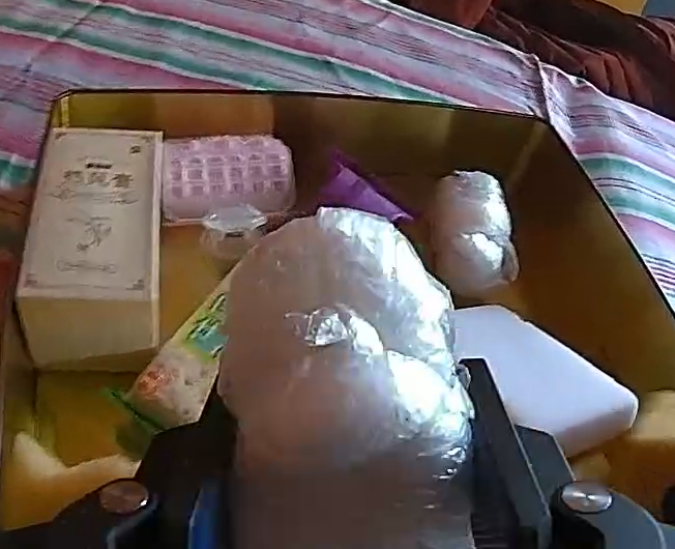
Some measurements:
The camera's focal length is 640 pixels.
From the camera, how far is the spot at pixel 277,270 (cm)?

From the viewpoint of this photo, the spot at pixel 277,270 is 10.4 centimetres away.

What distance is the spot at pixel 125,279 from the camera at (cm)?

The depth of the spot at pixel 125,279 is 21.8 centimetres.

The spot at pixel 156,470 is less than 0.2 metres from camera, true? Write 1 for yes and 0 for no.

1

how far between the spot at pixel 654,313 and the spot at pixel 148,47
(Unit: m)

The spot at pixel 654,313 and the spot at pixel 148,47 are 0.355 metres apart.

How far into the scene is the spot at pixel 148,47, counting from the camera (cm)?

The z-distance from the camera to the spot at pixel 148,47 is 40.4 centimetres.

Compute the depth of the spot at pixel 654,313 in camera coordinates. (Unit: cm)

The distance from the camera to the spot at pixel 654,313 is 27.8 centimetres.

